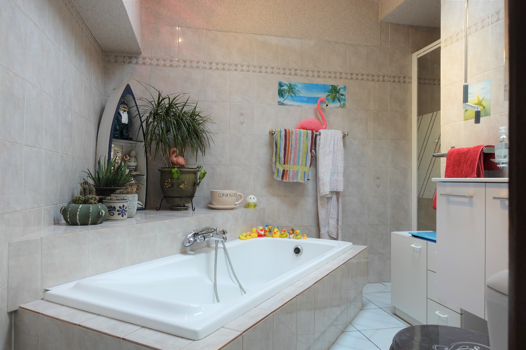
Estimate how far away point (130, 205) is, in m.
1.991
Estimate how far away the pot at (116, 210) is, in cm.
191.9
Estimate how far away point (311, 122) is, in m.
2.820
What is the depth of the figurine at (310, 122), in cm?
286.7
